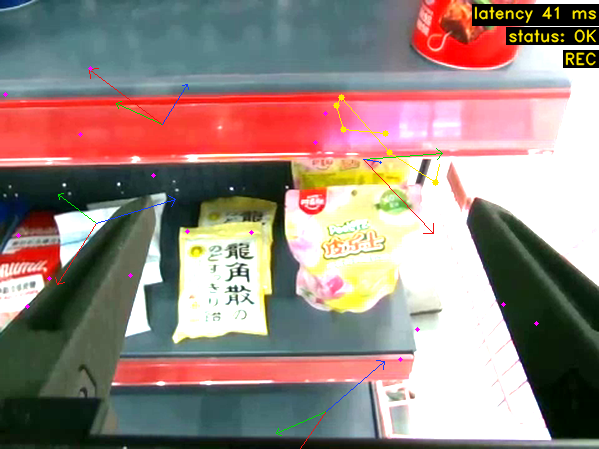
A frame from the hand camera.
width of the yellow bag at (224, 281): 0.141 meters
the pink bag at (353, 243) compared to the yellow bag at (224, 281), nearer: The pink bag
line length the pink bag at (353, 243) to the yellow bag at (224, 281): 0.218 meters
